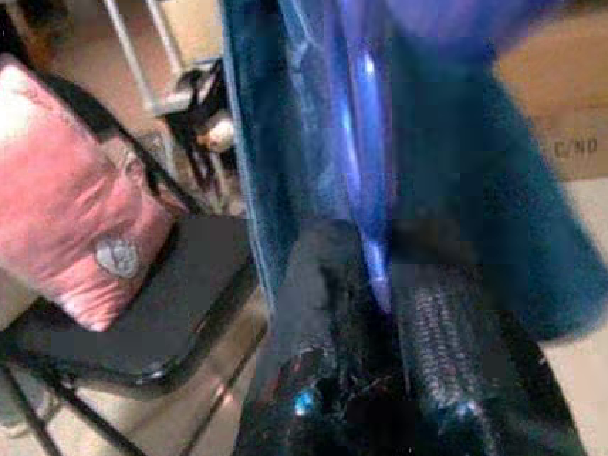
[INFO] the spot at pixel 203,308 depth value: 86 centimeters
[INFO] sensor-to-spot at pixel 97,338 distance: 88 centimeters
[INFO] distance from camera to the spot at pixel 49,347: 89 centimeters
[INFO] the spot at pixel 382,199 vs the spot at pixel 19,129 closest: the spot at pixel 382,199
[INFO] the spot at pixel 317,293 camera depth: 7 centimeters
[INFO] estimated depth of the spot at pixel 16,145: 84 centimeters
